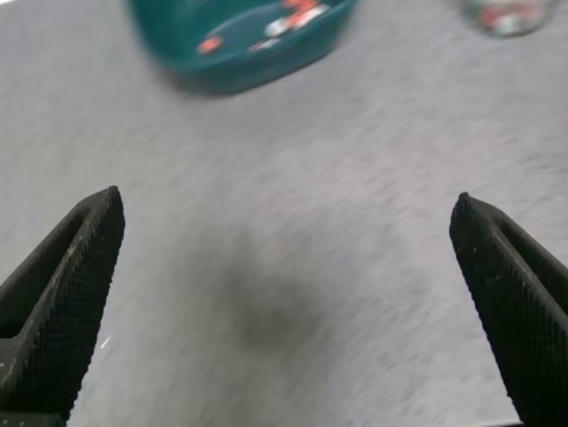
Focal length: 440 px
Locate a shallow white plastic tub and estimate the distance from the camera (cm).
Shallow white plastic tub not found
Point to any tub.
(228, 68)
